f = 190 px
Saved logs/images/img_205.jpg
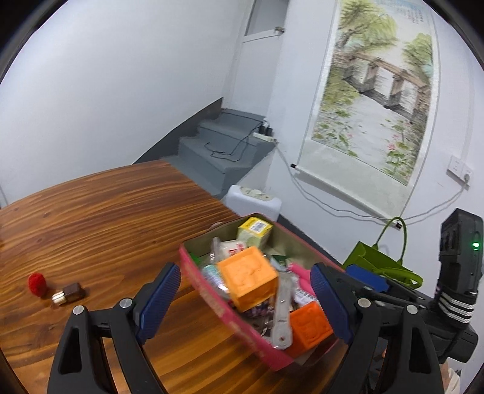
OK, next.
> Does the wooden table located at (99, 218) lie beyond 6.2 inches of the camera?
yes
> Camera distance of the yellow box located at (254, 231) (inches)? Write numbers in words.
thirteen inches
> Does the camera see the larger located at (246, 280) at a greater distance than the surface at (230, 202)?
no
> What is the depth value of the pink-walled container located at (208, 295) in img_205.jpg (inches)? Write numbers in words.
nine inches
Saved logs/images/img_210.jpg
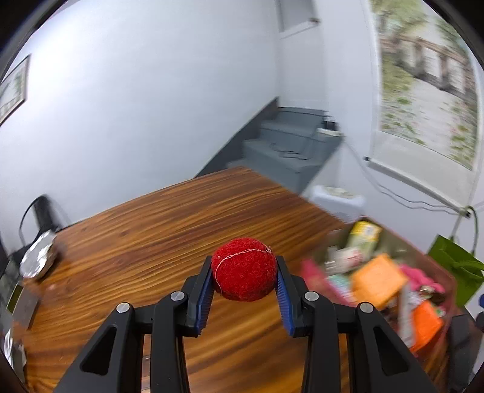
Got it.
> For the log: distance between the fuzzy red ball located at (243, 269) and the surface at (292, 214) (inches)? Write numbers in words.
fourteen inches
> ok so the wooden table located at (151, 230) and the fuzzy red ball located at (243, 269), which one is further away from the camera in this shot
the wooden table
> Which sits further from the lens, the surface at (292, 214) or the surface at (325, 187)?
the surface at (325, 187)
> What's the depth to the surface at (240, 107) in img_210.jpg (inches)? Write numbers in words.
sixty-six inches
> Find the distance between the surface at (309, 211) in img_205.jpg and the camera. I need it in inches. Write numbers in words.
fifty inches
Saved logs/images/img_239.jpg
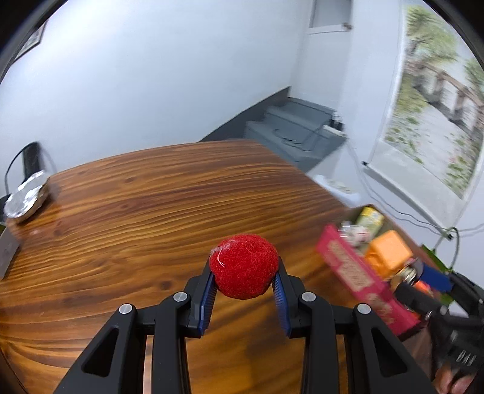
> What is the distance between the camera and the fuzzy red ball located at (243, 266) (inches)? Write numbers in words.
four inches
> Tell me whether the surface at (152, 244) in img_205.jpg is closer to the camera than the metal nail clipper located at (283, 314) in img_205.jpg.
no
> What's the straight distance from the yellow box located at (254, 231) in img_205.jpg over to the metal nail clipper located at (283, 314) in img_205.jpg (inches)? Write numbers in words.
six inches
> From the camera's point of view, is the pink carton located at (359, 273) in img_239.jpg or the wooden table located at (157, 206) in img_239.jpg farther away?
the wooden table
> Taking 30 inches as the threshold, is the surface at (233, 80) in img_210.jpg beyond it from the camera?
yes
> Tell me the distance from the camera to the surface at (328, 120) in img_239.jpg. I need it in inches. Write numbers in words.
fifty-one inches
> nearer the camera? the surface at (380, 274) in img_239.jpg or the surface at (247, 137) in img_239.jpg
the surface at (380, 274) in img_239.jpg
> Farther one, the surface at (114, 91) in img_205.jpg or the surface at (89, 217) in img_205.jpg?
the surface at (114, 91) in img_205.jpg
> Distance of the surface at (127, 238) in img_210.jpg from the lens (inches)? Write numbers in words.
sixteen inches
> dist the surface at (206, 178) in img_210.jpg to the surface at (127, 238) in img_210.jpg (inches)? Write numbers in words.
fourteen inches
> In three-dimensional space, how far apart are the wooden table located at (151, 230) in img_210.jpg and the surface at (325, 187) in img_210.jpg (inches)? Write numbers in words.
twenty-six inches
